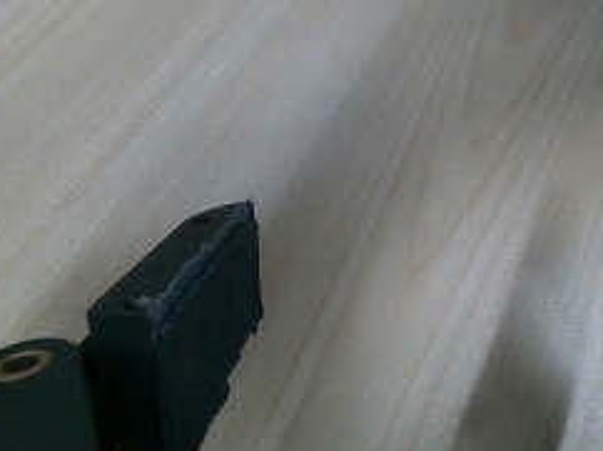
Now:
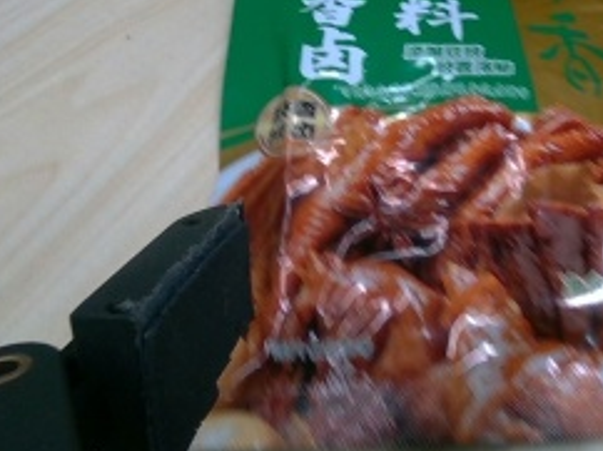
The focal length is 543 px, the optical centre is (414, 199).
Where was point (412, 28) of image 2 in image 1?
out of view
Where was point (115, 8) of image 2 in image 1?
out of view
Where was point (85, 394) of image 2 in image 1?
on the gripper
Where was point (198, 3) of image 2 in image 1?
out of view
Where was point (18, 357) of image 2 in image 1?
on the gripper
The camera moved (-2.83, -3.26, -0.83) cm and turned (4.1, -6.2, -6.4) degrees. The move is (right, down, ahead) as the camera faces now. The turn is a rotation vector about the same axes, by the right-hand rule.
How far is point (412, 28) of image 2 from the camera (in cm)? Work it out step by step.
Match in image 1: out of view, so can't triangulate
Depth by eye ≈ 18.8 cm
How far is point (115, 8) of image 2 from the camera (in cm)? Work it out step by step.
Match in image 1: out of view, so can't triangulate
Depth by eye ≈ 20.1 cm
